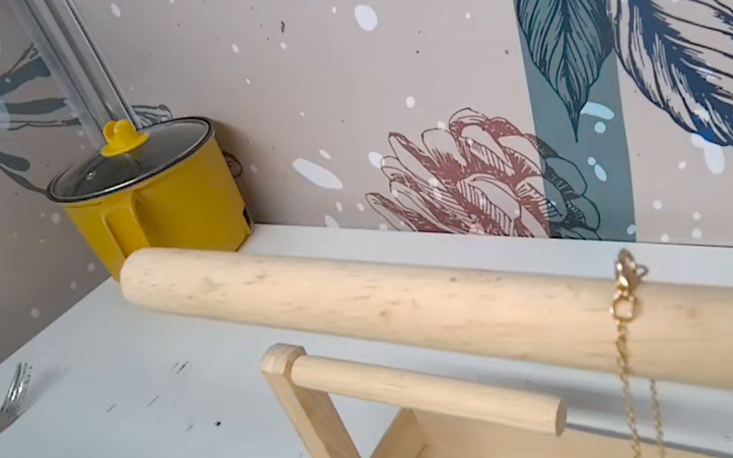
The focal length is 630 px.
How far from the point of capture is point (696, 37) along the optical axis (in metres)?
0.450

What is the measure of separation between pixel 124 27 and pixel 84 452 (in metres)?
0.449

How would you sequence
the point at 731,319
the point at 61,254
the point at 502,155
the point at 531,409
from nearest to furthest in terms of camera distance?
the point at 731,319 → the point at 531,409 → the point at 502,155 → the point at 61,254

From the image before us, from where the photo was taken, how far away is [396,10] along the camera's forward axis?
590mm

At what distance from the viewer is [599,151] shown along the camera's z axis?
1.771ft

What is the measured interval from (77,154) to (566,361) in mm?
840

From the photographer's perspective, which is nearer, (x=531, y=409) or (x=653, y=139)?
(x=531, y=409)

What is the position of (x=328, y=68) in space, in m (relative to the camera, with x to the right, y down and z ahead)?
(-0.031, -0.151, 0.668)

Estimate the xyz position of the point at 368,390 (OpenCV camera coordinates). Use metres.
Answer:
(0.003, 0.066, 0.278)

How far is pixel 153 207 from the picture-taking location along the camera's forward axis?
2.237 feet

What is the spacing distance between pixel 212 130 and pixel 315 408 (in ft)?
1.575

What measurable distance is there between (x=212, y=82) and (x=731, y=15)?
0.551 metres

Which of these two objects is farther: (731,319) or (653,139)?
(653,139)

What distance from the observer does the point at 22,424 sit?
0.627 m

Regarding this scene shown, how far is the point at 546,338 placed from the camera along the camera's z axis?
0.121 metres

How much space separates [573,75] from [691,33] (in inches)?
4.06

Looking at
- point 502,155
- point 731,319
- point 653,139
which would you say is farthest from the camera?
point 502,155

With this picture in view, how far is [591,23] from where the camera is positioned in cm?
49.3

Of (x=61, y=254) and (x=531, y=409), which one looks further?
(x=61, y=254)

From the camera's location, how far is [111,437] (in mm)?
564

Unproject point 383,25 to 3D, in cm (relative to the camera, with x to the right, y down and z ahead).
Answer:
(2.2, -17.7, 60.6)

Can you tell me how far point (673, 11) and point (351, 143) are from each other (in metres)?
0.359

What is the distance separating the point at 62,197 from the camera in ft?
2.285
